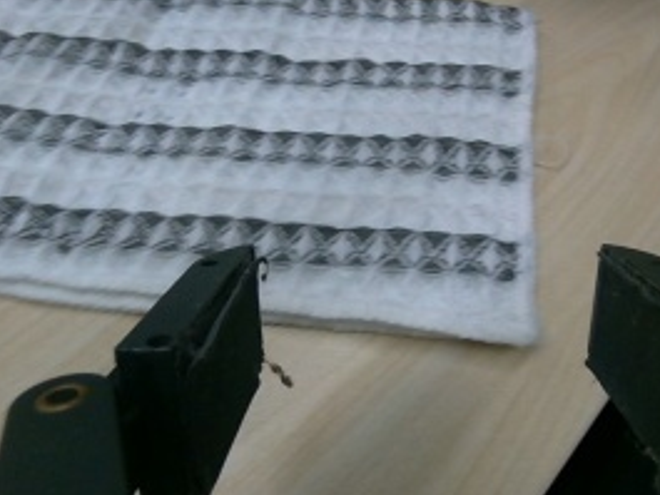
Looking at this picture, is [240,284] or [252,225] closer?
[240,284]

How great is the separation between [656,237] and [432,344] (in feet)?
0.258

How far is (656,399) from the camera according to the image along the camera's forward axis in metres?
0.074

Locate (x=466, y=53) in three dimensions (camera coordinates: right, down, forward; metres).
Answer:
(0.052, -0.074, 0.200)

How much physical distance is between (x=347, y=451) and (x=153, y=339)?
2.93 inches

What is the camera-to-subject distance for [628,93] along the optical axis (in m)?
0.187

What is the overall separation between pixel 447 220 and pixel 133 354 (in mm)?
112

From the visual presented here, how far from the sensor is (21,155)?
0.184 metres

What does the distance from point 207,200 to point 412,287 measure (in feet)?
0.224

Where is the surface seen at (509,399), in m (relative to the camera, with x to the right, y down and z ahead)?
(0.045, 0.038, 0.133)

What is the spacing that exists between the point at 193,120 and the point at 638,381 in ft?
0.520

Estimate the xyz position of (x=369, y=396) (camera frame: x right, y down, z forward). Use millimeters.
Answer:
(10, 38, 136)

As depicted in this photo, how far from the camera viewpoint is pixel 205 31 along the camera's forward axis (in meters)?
0.214

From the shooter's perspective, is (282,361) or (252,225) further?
(252,225)

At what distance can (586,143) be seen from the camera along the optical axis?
176 millimetres

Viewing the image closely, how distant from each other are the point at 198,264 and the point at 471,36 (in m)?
0.162

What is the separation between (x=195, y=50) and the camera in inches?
8.18

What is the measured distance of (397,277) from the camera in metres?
0.150

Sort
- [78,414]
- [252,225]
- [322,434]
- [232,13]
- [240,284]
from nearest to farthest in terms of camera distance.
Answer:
[78,414]
[240,284]
[322,434]
[252,225]
[232,13]

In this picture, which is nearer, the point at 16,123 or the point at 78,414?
the point at 78,414

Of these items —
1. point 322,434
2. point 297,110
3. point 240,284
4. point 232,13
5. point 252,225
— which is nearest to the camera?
point 240,284

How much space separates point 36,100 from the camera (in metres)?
0.198

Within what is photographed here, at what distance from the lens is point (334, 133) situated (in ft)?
0.599
